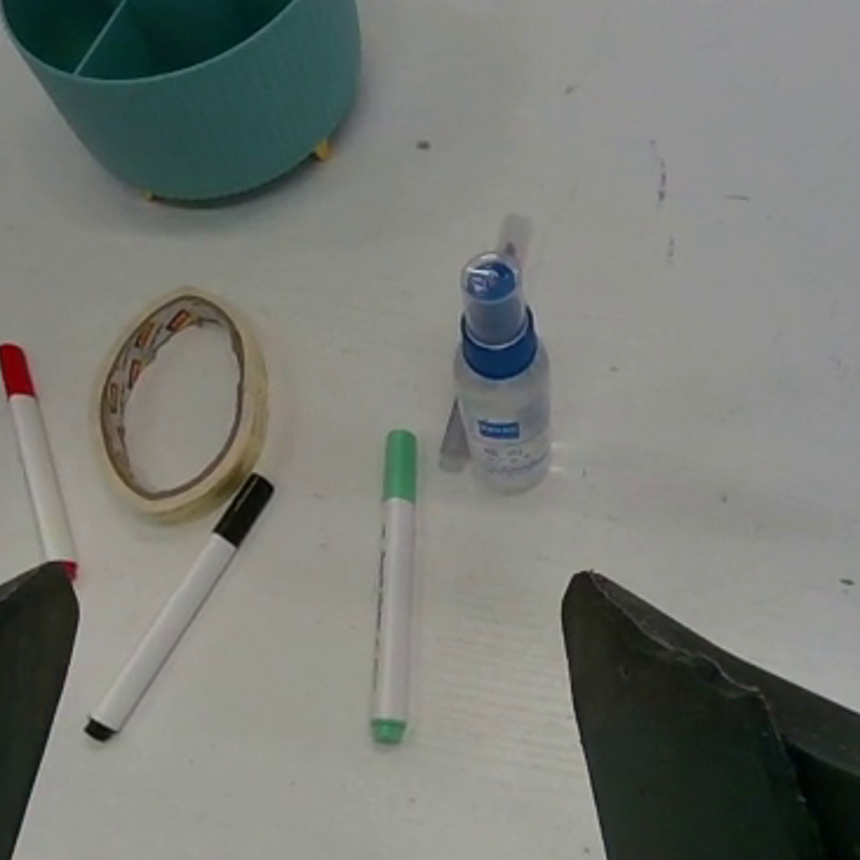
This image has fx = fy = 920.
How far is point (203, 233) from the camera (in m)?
0.444
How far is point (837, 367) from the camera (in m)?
0.361
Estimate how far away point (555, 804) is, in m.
0.325
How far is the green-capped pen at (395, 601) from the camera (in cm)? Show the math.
Actual span ≈ 12.4 cm
Edges: (387, 744), (405, 432)
Span in pixels = sqrt((405 - 387)^2 + (744 - 432)^2) = 313 px
Depth = focal length * actual span / span in pixels = 920 * 12.4 / 313 = 36.4 cm
